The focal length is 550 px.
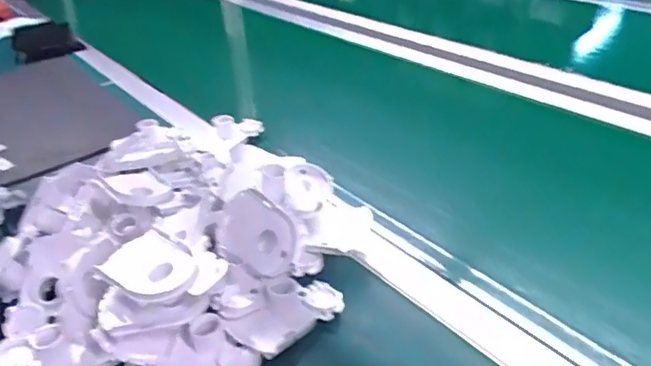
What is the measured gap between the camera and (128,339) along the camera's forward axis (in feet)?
1.451

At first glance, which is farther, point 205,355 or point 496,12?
point 496,12

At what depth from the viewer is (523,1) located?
4.391 ft

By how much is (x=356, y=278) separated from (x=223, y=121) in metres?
0.371

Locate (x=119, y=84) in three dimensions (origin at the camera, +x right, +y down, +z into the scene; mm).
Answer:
(-371, -178, 984)

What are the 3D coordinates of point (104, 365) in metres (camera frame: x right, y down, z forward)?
(-0.188, 0.156, 0.466)

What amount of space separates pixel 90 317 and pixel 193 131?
37.4 cm

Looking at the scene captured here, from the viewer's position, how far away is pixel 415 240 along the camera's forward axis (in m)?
0.579

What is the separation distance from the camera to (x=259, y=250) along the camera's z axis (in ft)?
1.689

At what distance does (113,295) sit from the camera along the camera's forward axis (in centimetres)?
46.6

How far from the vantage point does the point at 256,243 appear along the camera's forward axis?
1.674ft

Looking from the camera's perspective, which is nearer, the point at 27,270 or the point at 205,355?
the point at 205,355

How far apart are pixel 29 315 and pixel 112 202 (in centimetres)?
15.7

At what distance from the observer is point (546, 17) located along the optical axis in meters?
1.378

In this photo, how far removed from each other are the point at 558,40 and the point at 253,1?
81.9 cm

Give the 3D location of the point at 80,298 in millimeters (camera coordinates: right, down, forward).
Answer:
(-215, 101, 479)

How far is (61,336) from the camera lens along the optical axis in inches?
18.13

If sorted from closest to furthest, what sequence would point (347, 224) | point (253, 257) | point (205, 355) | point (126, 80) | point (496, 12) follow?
point (205, 355) → point (253, 257) → point (347, 224) → point (126, 80) → point (496, 12)

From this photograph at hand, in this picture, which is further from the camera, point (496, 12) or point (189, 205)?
point (496, 12)

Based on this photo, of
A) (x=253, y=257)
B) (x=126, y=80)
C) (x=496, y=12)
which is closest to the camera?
(x=253, y=257)

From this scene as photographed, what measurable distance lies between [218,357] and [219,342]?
12 millimetres

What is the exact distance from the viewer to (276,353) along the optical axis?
454 millimetres

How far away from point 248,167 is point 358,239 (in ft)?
0.473
